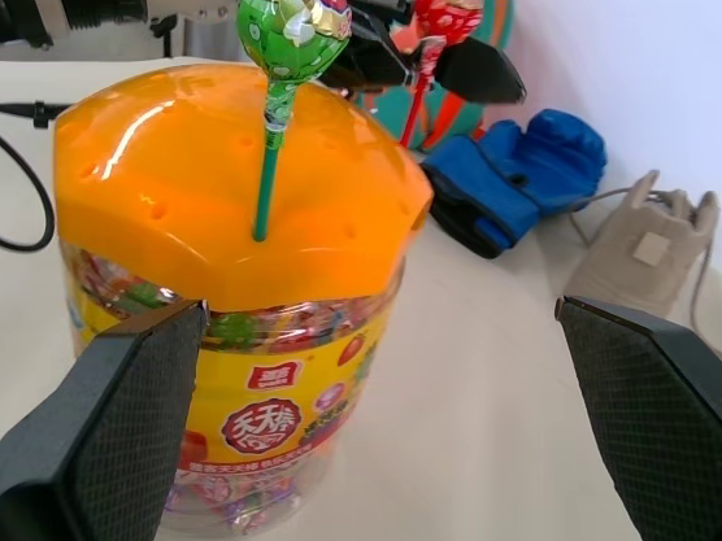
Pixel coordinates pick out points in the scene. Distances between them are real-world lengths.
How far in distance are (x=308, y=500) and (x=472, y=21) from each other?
0.264 metres

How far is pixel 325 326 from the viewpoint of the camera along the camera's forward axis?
17.6 centimetres

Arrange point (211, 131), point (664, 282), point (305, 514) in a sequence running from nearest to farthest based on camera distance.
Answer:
point (211, 131) → point (305, 514) → point (664, 282)

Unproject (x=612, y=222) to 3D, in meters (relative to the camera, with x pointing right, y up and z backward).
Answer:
(0.248, 0.047, -0.504)

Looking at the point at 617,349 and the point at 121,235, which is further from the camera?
the point at 121,235

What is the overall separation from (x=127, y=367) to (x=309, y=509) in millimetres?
259

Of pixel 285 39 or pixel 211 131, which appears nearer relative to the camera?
pixel 285 39

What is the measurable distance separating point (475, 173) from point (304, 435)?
42.4 cm

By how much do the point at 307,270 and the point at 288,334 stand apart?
2.5cm

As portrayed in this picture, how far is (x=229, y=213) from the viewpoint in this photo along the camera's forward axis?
149 mm

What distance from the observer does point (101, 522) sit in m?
0.060

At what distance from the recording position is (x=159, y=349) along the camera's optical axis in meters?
0.078

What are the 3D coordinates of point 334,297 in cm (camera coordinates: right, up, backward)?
(-0.9, -0.9, -16.9)

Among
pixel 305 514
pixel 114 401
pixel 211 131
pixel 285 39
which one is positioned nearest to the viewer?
pixel 114 401

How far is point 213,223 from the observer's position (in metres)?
0.147

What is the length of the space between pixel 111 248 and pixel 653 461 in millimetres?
147

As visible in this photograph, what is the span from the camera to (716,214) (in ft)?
1.526

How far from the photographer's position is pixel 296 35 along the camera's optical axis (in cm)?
11.8

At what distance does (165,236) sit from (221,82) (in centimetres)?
7.3

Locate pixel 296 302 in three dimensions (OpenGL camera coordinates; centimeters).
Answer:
(-2.1, -1.0, -16.2)

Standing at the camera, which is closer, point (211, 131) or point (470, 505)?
point (211, 131)

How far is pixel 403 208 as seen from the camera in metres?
0.185

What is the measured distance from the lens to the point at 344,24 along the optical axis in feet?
0.403
